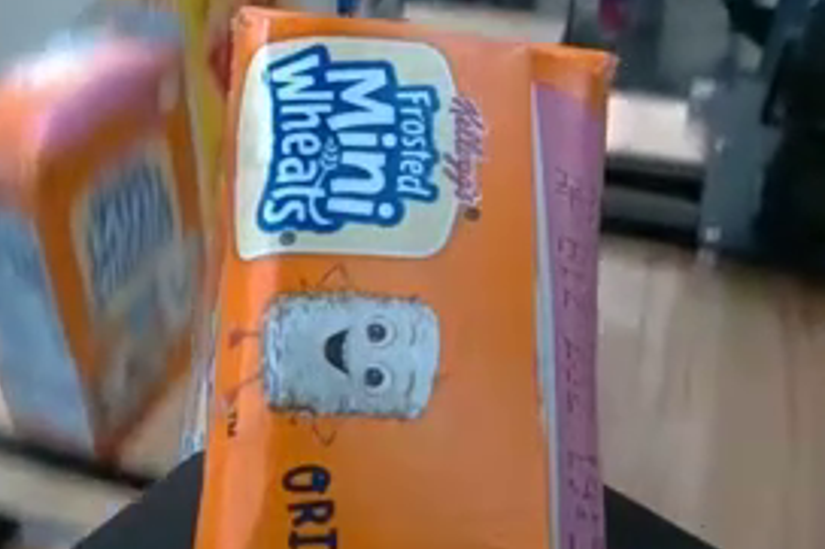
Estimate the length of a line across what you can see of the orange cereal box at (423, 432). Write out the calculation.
Actual span ≈ 3.2 cm
Edge pixels: (204, 432), (596, 432)
Apparent span = 596 − 204 = 392 px
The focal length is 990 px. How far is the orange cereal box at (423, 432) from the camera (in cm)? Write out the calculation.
Depth = focal length × actual span / apparent span = 990 × 3.2 / 392 = 8.1 cm
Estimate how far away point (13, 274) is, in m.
0.28
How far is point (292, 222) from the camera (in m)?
0.08
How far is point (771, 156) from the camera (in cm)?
61.1
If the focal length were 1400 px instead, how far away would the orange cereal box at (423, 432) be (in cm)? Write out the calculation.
Depth = focal length × actual span / apparent span = 1400 × 3.2 / 392 = 11.4 cm
